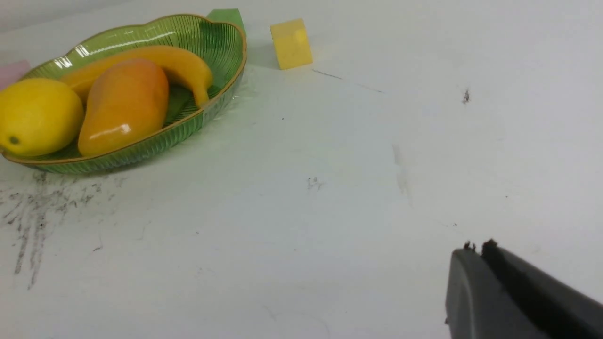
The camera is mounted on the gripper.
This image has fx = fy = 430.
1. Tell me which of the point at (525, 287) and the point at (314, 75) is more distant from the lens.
the point at (314, 75)
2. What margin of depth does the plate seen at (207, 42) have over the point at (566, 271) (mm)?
244 mm
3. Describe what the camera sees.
A pale, scuffed tabletop fills most of the view, with a green dish of yellow and orange fruit-like items at the upper left. A few small coloured objects sit near the dish along the top of the photo. Part of a dark gripper shows at the lower right.
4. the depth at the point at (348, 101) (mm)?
383 mm
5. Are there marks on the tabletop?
Yes, dark scuffs and scratches.
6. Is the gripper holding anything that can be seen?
No, nothing can be seen in the visible part of the gripper.
